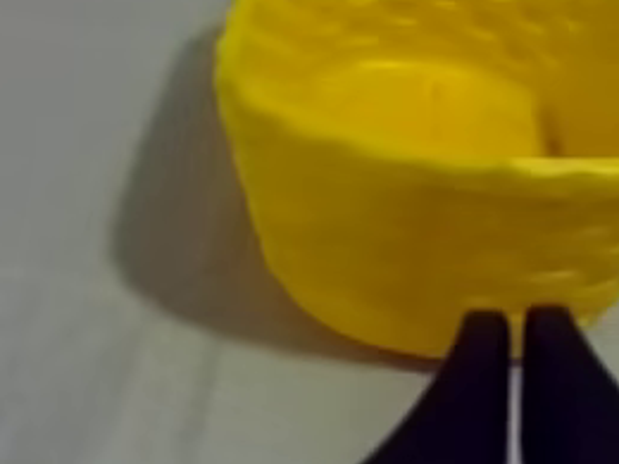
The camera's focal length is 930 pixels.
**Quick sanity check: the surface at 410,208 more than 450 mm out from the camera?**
no

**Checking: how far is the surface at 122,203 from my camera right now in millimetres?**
413

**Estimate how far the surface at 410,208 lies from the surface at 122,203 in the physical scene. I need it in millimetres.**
173

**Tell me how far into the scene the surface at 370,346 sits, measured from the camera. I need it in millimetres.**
363

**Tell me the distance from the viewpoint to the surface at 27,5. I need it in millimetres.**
529

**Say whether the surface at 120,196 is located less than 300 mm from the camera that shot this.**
no

